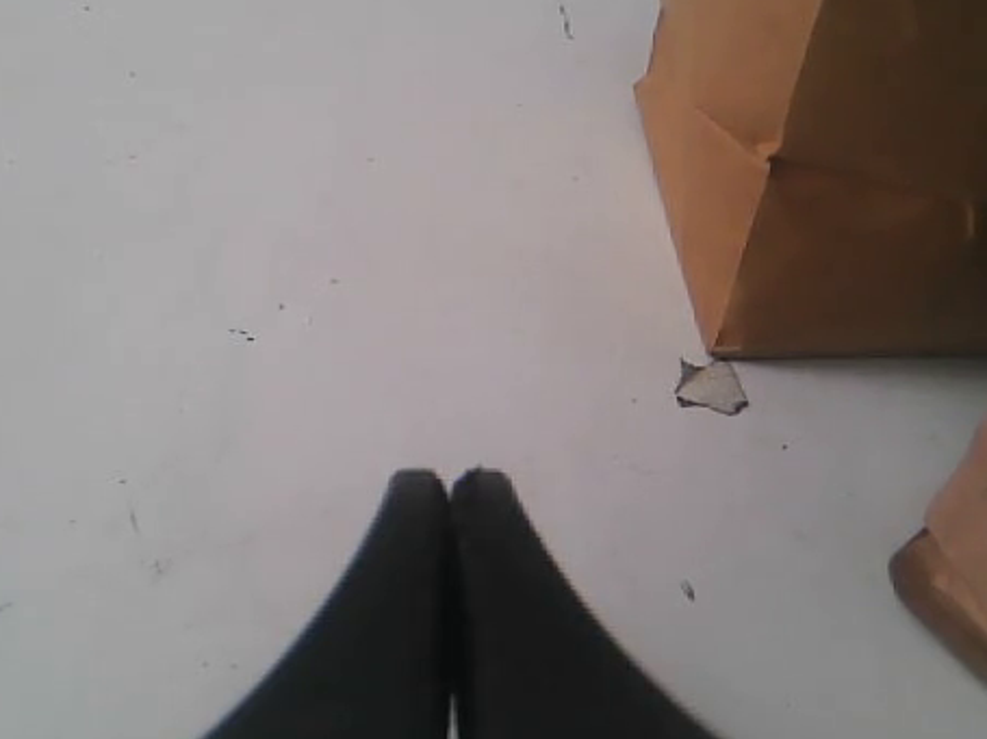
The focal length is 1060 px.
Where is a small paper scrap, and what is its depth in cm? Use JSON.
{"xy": [712, 389], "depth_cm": 31.3}
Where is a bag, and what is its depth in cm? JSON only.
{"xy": [892, 76], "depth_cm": 25.4}
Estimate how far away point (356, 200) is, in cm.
37.5
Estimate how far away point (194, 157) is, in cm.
39.2
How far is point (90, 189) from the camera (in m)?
0.377
